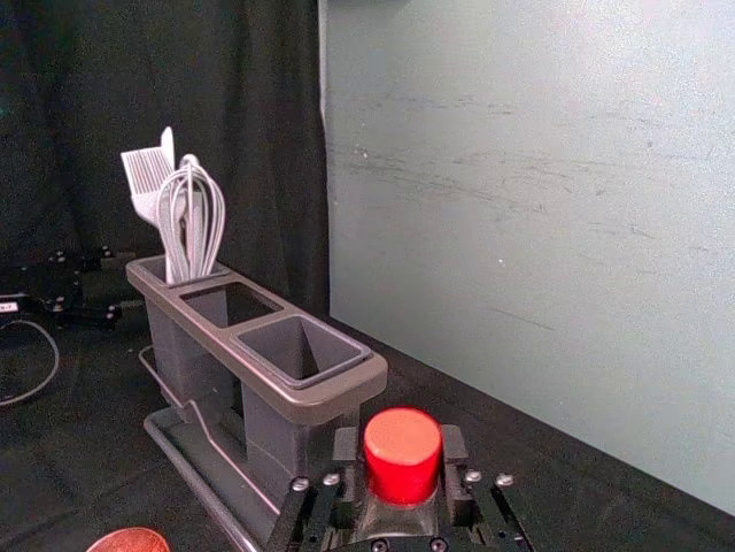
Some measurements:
<question>Need depth of pixel (633, 37) from the camera.</question>
<answer>Close to 559 millimeters.</answer>
<question>distance from pixel (71, 297) to pixel (461, 366)?</question>
<answer>Around 680 millimeters, point to point.</answer>
<question>Pixel (465, 252) to pixel (673, 413), how far?</question>
<answer>About 394 millimeters apart.</answer>
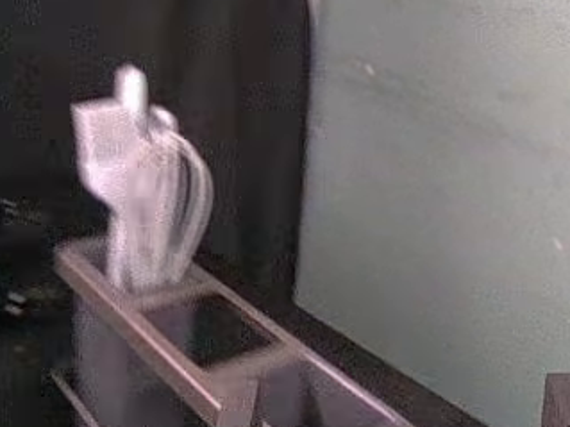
<question>Need depth of pixel (320, 131) from the camera.</question>
<answer>Close to 1067 millimeters.</answer>
<question>distance from pixel (320, 131) to pixel (233, 195)?</question>
<answer>Around 171 millimeters, point to point.</answer>
<question>Pixel (304, 263) to pixel (106, 251), how far?</question>
<answer>About 746 millimeters apart.</answer>
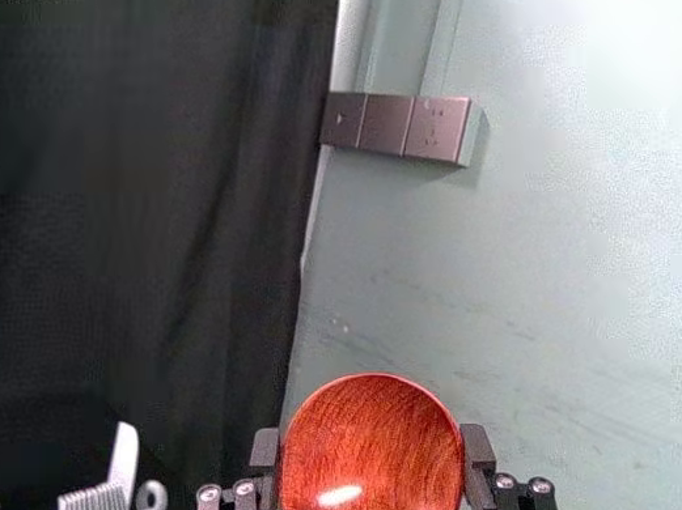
<question>Need depth of pixel (678, 477) from the camera.</question>
<answer>Close to 558 millimeters.</answer>
<question>distance from pixel (265, 140) to pixel (66, 208)?</question>
<answer>Around 318 millimeters, point to point.</answer>
<question>Pixel (678, 477) to pixel (547, 185), how far?</question>
<answer>About 360 millimeters apart.</answer>
